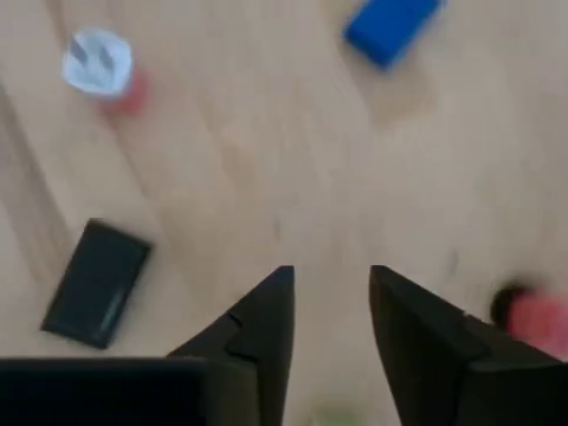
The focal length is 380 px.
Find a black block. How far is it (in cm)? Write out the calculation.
Location: (97, 284)
Opposite edges: (73, 339), (121, 231)
Span in the image = sqrt((121 - 73)^2 + (339 - 231)^2) = 118 px
Real span ≈ 6.1 cm
Depth = focal length * real span / span in the image = 380 * 6.1 / 118 = 19.6 cm
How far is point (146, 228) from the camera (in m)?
0.219
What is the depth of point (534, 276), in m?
0.256
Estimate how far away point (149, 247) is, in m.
0.214
